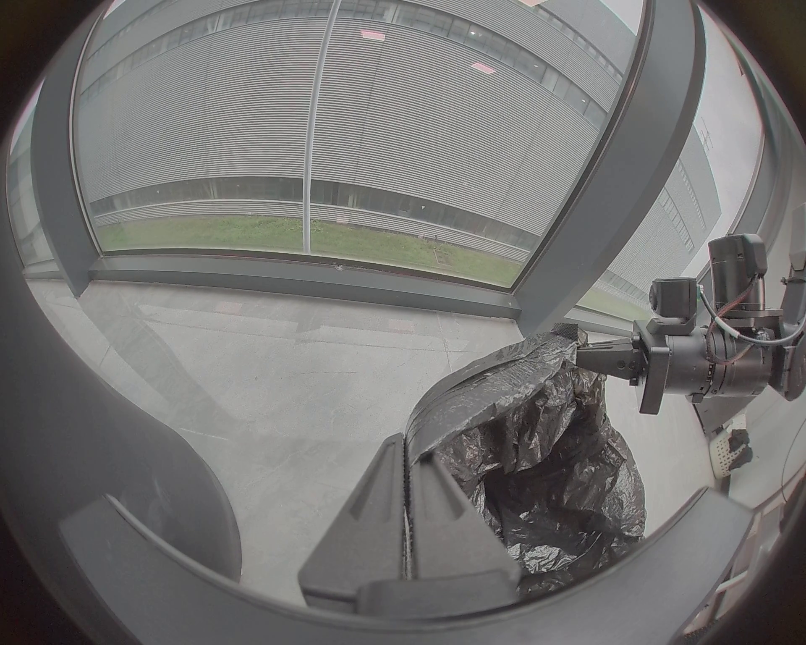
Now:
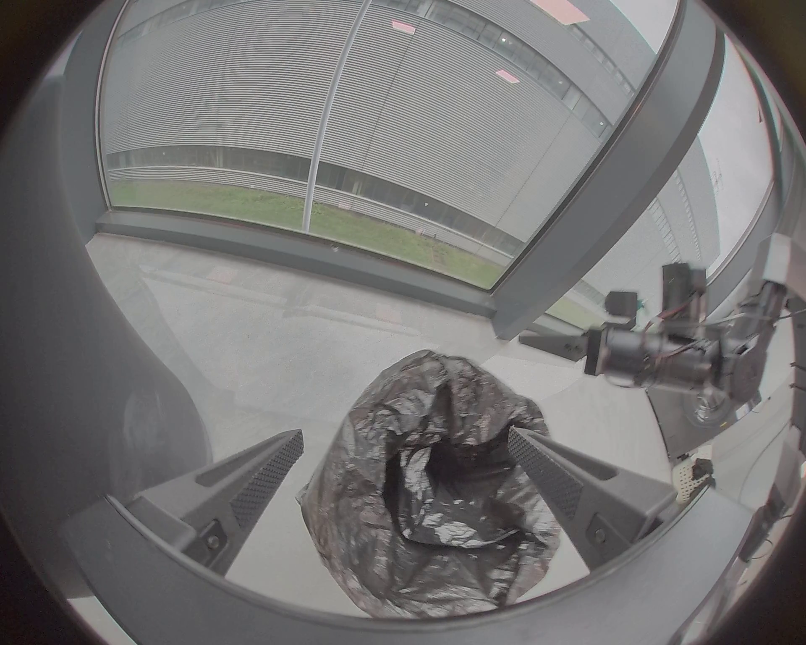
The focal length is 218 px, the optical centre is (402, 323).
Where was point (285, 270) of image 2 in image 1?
[289, 297]
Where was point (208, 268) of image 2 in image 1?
[206, 306]
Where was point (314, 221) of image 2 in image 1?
[314, 239]
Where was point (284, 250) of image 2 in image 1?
[284, 276]
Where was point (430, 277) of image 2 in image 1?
[445, 284]
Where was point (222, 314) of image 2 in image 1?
[226, 356]
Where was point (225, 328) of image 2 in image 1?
[231, 371]
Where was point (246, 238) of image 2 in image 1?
[242, 269]
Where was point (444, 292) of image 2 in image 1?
[463, 299]
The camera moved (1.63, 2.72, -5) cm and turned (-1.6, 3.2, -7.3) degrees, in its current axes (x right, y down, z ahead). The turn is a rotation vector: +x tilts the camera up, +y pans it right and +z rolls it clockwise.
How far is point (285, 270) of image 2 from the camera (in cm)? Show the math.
Same point in image 1: (289, 297)
Lens distortion: too large to triangulate
Depth by eye ≈ 50.6 cm
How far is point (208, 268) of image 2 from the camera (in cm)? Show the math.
Same point in image 1: (206, 306)
Lens distortion: too large to triangulate
Depth by eye ≈ 41.7 cm
